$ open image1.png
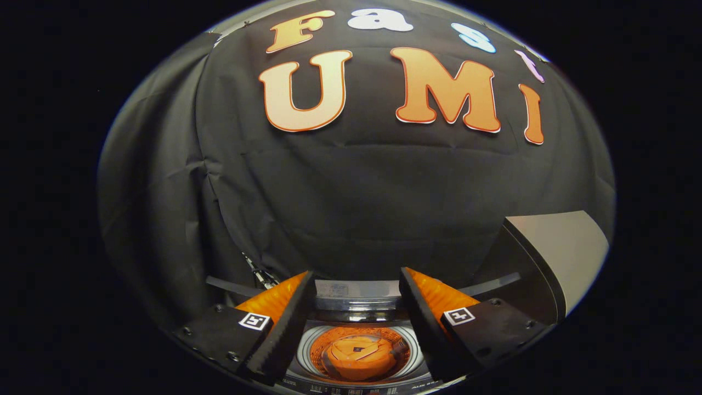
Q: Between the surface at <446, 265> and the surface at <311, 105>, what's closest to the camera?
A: the surface at <311, 105>
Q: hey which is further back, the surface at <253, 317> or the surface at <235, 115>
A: the surface at <235, 115>
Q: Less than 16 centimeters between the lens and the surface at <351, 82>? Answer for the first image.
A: no
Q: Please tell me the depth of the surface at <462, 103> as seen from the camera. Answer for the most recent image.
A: around 36.7 centimeters
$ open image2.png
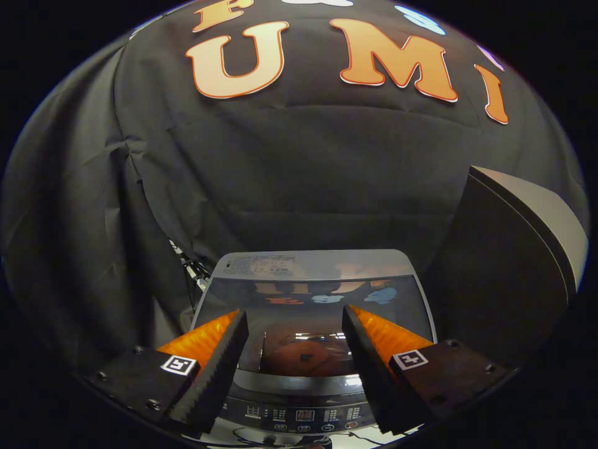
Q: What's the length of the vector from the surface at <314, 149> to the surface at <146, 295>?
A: around 78.2 centimeters
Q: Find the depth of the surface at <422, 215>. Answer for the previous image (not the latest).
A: around 55.5 centimeters
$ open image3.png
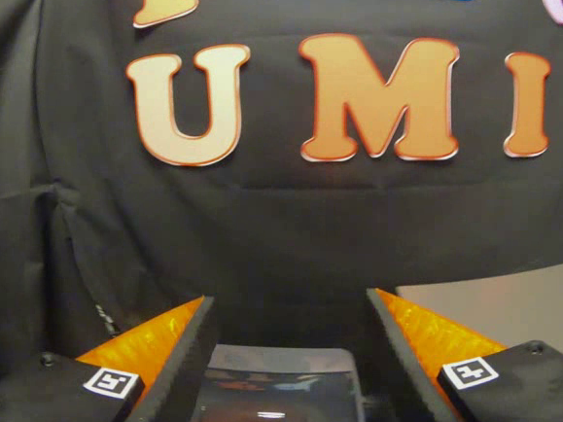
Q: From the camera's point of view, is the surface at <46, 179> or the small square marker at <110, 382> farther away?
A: the surface at <46, 179>
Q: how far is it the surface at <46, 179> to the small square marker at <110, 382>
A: around 85.1 centimeters
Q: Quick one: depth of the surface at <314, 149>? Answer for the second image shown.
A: around 50.5 centimeters
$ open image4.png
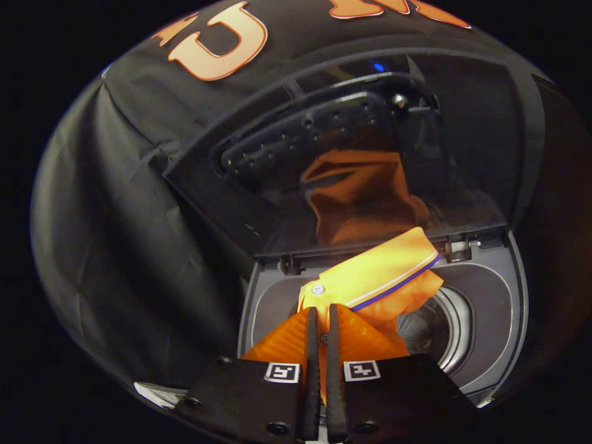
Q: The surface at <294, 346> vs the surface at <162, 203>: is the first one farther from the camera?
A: no
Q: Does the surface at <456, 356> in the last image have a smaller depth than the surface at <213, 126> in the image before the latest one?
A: yes
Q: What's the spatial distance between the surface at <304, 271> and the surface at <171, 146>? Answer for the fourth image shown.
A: around 61.5 centimeters
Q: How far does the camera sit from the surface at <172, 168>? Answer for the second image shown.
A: around 56.2 centimeters
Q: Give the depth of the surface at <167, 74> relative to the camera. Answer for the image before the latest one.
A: around 64.5 centimeters
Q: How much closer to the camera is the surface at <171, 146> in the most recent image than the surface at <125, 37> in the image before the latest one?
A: 10.7 centimeters
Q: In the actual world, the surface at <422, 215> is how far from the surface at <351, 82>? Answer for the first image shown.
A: around 51.6 centimeters
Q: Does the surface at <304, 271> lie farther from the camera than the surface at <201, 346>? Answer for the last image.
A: no
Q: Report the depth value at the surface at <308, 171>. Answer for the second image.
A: around 54.6 centimeters
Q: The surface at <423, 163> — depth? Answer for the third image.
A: around 64.2 centimeters
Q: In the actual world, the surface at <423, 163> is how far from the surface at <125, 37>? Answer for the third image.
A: around 81.9 centimeters
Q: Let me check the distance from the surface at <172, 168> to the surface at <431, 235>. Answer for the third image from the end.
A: around 93.6 centimeters
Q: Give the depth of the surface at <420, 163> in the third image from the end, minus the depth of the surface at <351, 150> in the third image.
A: -16.2 centimeters
